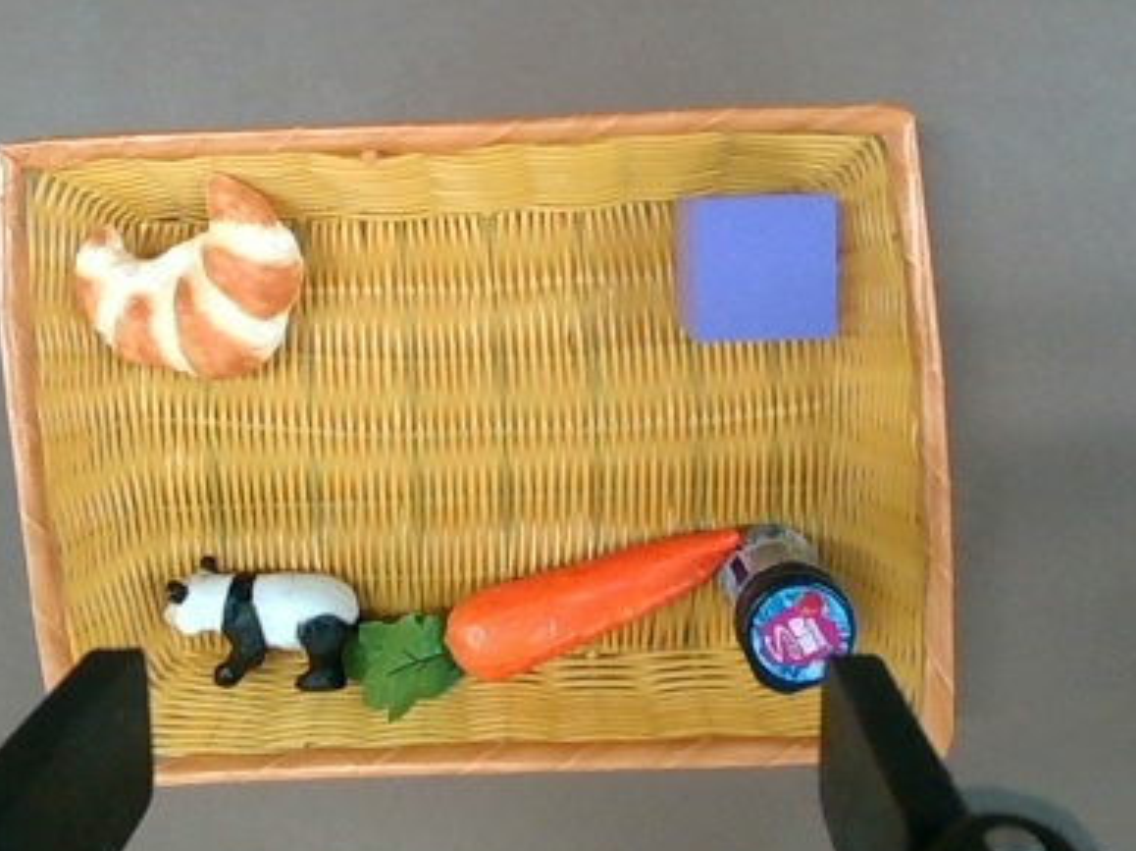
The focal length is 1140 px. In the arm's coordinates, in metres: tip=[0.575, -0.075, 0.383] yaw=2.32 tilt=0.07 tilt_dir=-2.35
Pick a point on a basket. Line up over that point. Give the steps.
Basket: pixel (484, 407)
Going straight down, the gripper lands at: (540, 404)
Gap right in the picture ≈ -0.027 m
Gap up in the picture ≈ -0.001 m
Picture right, in the arm's axes = (cos(yaw), sin(yaw)) = (cos(2.32), sin(2.32)) = (-0.681, 0.732)
Picture up, in the arm's axes = (-sin(yaw), cos(yaw)) = (-0.732, -0.681)
Move = gap right × picture right + gap up × picture up = -0.027 × (-0.681, 0.732) + (-0.001) × (-0.732, -0.681) = (0.019, -0.019) m
Target = tip + move = (0.575, -0.075) + (0.019, -0.019) = (0.594, -0.094) m
Distance to move = √(0.019² + (-0.019)²) = 0.027 m
Lined up before the move (within 0.02 m)? 0.027 ≥ 0.02, so no
